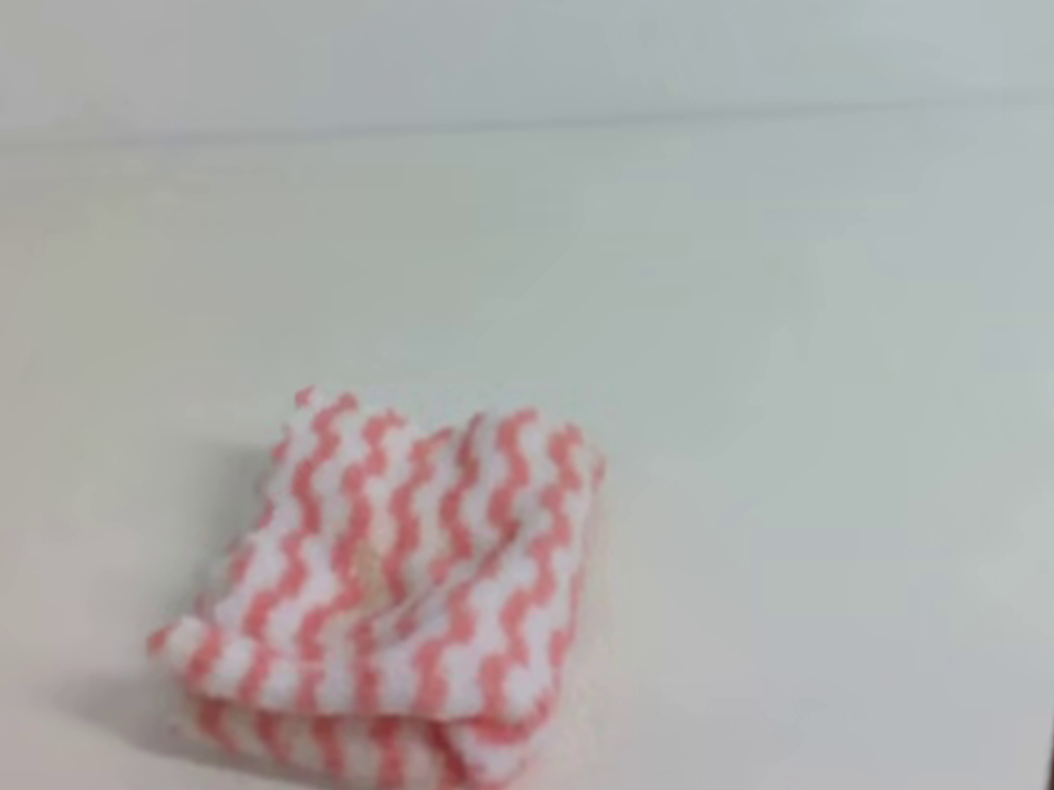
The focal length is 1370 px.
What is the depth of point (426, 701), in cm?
29.0
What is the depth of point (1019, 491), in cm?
39.9
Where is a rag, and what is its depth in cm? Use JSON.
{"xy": [390, 597], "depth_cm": 33.0}
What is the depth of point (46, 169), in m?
0.575
